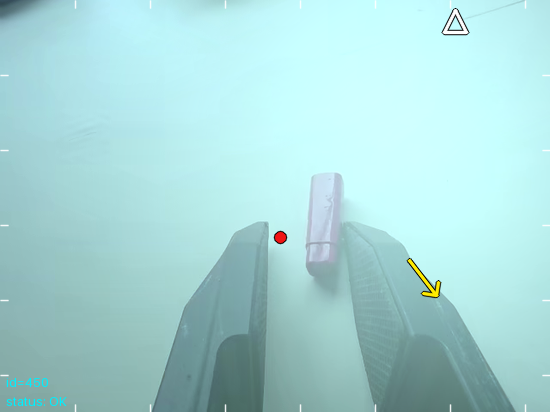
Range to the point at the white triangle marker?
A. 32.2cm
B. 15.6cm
B. 15.6cm

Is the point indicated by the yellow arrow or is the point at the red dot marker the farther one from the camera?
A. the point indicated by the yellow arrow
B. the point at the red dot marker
B. the point at the red dot marker

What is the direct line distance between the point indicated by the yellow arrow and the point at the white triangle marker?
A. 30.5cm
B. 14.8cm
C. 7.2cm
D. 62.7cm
B. 14.8cm

